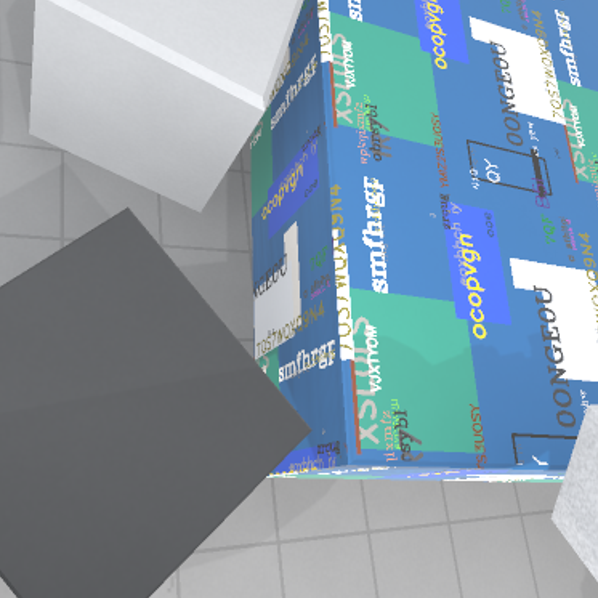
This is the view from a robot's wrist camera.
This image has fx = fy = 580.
How far apart sideways are the gripper tips and the block at (85, 427), and in what direction? Something like 14 millimetres left.
What left-right and up-down translation of the end effector aligns it with the block at (162, 34), leaving depth alone? 6 millimetres left and 58 millimetres up.
How much lateral travel brings the tool tip in line with the box at (462, 180)? Roughly 47 millimetres right for the box at (462, 180).
how to center the jaws on the spot at (446, 278)? left or right, up or down, how much Shift 41 millimetres right and 20 millimetres up.
how far is the box at (462, 180) in front of gripper along the direction its pointing Approximately 39 millimetres.
How far to the left or right of where the gripper is pointing is the spot at (452, 319)? Should be 41 millimetres right.
Please estimate how far the block at (162, 34) lies ahead of the gripper tips along its pointing axis. About 33 millimetres along the axis.
